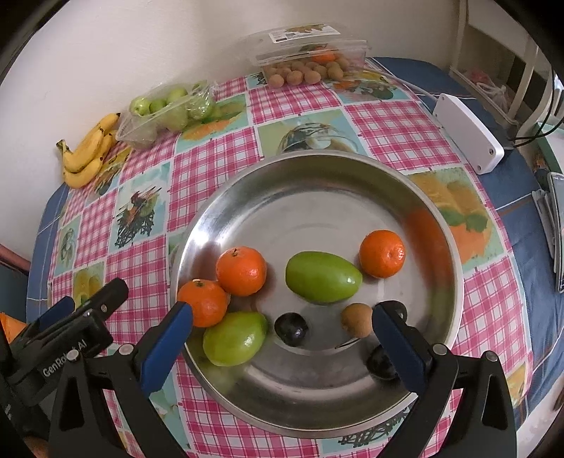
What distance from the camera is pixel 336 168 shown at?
0.19m

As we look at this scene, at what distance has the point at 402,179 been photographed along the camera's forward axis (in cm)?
15.8

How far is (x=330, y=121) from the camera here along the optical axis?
237 millimetres

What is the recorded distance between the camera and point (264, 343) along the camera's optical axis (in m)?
0.17

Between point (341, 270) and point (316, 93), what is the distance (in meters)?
0.27

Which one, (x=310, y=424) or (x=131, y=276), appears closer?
(x=310, y=424)

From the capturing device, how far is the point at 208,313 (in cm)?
13.4

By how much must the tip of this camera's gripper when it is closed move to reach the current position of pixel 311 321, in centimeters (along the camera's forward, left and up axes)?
(3.6, -2.4, -2.8)

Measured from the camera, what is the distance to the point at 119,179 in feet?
0.95

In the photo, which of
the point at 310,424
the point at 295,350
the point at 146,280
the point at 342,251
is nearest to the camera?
the point at 310,424

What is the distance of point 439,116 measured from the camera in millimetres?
204

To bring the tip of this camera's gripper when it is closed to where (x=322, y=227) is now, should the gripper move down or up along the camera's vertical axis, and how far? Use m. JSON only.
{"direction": "up", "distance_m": 0.049}

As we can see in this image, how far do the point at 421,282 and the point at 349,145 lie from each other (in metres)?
0.16

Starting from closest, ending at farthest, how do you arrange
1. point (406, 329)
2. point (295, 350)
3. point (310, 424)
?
point (406, 329) < point (310, 424) < point (295, 350)

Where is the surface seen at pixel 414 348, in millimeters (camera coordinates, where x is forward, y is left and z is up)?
(64, -51, -41)

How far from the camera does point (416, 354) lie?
0.200 ft

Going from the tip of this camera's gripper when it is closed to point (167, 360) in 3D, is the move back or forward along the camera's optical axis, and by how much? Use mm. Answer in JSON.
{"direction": "back", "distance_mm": 56}

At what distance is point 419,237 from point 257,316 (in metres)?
0.15

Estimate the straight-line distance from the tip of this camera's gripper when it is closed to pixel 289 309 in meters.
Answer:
0.05

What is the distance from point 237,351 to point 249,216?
12.2 centimetres

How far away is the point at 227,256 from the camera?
16.2cm

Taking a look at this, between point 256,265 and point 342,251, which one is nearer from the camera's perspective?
point 256,265

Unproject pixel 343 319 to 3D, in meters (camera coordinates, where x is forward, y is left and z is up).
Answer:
(0.147, -0.046, -0.057)

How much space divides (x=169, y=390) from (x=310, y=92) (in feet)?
1.39

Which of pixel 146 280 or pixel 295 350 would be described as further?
pixel 146 280

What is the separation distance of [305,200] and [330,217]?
0.03m

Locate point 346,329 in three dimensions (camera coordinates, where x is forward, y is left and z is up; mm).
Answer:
(144, -48, -64)
